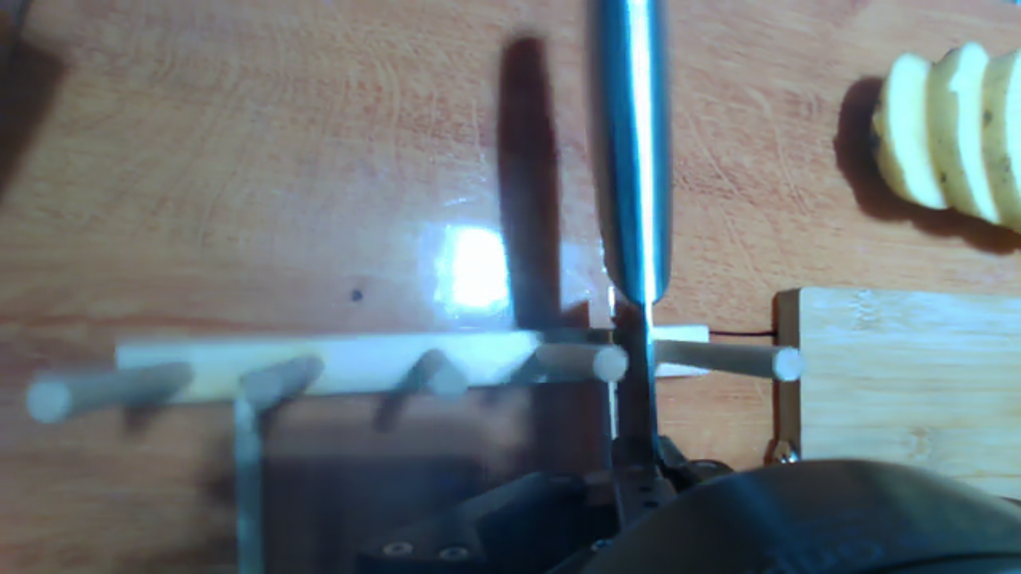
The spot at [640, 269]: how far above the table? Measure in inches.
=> 4.3 in
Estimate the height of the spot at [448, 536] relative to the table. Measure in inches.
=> 6.6 in
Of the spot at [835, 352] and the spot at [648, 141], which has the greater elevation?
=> the spot at [648, 141]
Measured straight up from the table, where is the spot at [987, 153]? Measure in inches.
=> 1.2 in
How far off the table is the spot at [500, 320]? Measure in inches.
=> 0.0 in
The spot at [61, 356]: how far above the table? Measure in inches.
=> 0.0 in
